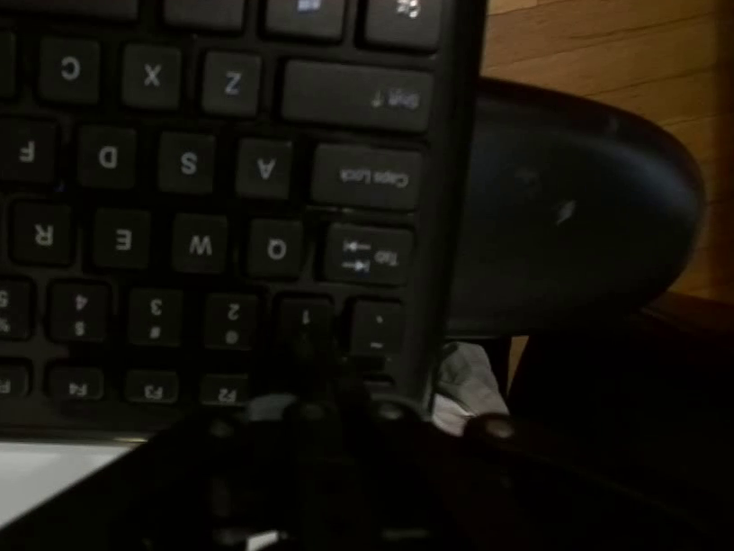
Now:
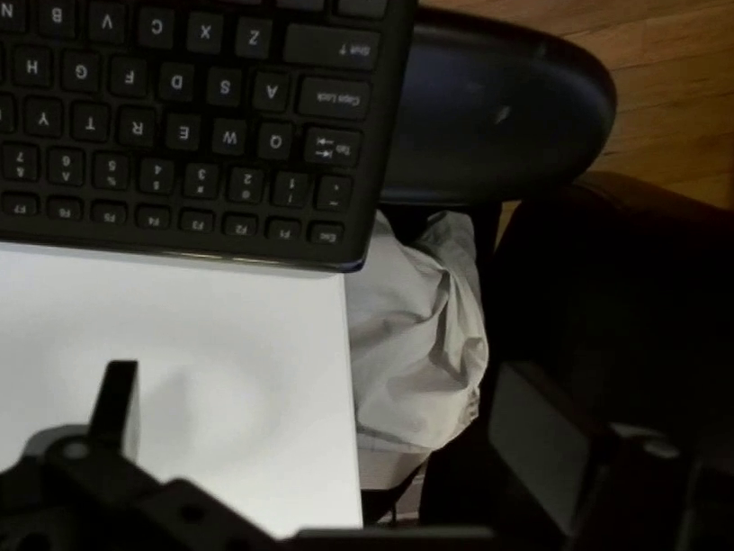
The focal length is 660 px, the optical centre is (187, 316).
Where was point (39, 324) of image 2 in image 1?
out of view
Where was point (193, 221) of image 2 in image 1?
[146, 384]
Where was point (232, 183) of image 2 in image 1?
[208, 319]
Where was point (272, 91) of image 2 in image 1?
[266, 168]
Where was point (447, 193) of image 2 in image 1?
[497, 321]
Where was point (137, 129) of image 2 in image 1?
[43, 236]
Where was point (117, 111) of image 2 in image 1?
[8, 208]
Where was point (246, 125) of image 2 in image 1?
[226, 224]
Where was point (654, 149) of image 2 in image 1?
hidden
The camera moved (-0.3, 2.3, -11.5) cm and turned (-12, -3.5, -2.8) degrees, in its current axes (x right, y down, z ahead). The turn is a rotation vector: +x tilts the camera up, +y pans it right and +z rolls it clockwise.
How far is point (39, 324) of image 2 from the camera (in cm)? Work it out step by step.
Match in image 1: out of view, so can't triangulate
Estimated depth ≈ 32.4 cm
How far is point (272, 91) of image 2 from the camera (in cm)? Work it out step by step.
Match in image 1: (266, 168)
Lens distortion: small
Without the rotation = (266, 168) rotated by (12, 3.5, 2.8) degrees = (326, 17)
Shift in y = 17 − 91 = -74 px
Pixels from centre = 17 − 316 = -299 px
Depth = (focal length × move down − pixels from centre × move ahead) / shift = (660 × 2.3 − (-299) × (-11.5)) / (-74) = (1518 − 3438.5) / (-74) = -1920.5 / (-74) = 26.0 cm
